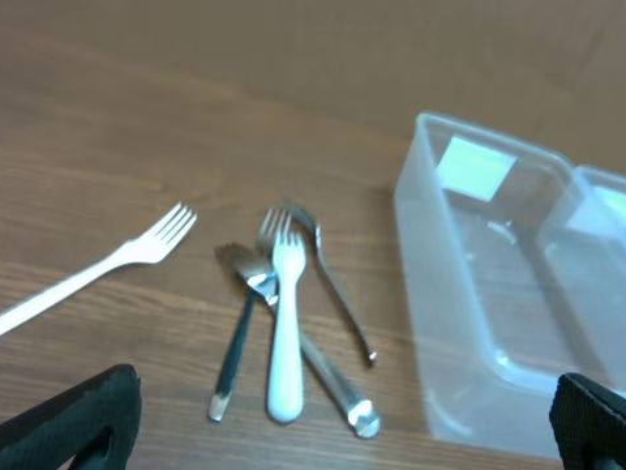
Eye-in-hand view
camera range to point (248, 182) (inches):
17.4
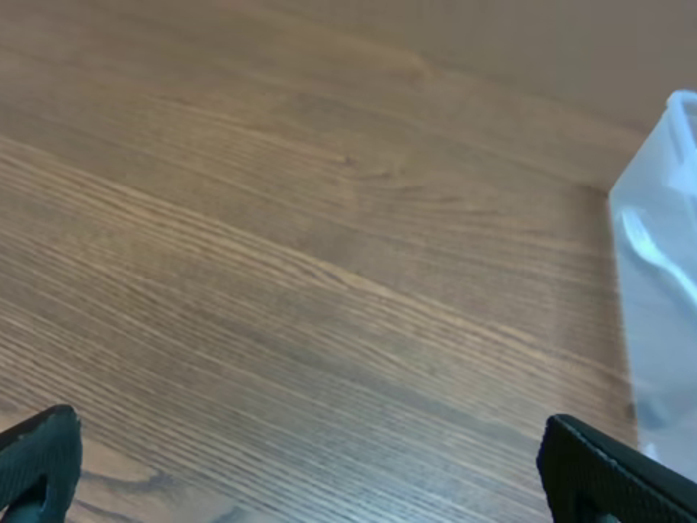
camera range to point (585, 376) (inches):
12.2
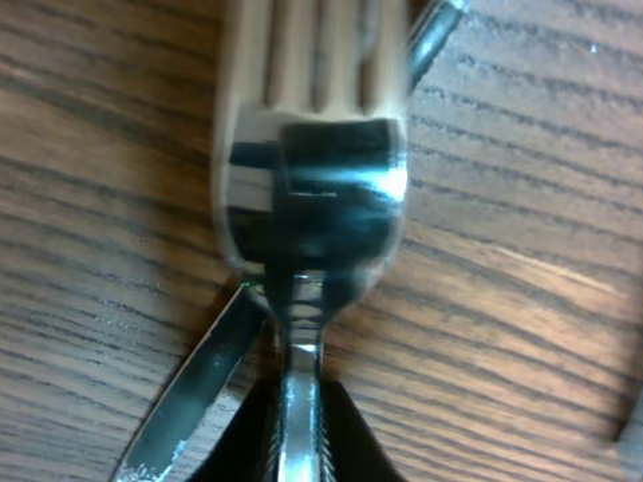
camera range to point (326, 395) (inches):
3.3
